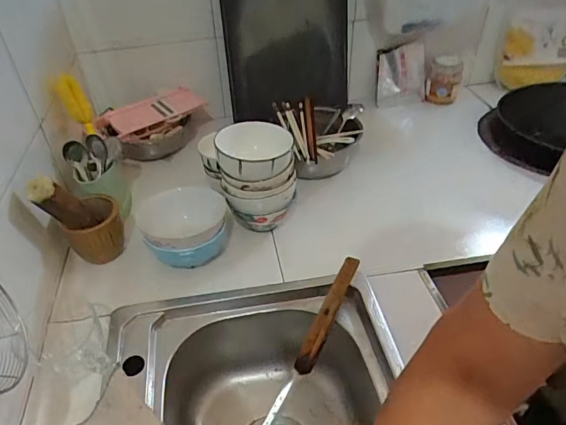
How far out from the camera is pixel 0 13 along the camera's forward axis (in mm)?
1012

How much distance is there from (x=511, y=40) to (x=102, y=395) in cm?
120.4

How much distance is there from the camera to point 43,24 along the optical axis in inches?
39.85

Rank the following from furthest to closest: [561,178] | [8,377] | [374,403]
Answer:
1. [374,403]
2. [8,377]
3. [561,178]

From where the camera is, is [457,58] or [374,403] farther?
[457,58]

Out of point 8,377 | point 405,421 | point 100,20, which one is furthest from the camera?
point 100,20

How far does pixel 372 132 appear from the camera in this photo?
112.9 centimetres

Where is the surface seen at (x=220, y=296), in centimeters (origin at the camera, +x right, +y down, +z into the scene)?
(-9.8, 13.0, 67.8)

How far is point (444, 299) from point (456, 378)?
15.36 inches

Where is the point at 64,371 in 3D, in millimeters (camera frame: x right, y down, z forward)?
(-298, 215, 576)

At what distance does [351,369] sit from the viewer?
2.347 feet

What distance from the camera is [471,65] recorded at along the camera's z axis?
3.637ft

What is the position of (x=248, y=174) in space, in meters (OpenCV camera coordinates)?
(-0.055, -0.059, 0.678)

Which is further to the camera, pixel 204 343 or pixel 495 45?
pixel 495 45

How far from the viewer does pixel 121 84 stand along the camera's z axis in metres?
1.24

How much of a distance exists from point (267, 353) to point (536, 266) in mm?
547

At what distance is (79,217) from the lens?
0.68 m

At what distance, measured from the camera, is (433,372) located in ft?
1.19

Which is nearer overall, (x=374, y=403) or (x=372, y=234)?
(x=374, y=403)

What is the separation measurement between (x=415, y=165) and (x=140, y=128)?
2.257ft

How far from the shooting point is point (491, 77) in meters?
1.17

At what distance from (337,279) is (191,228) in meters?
0.26

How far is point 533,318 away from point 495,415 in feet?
0.34
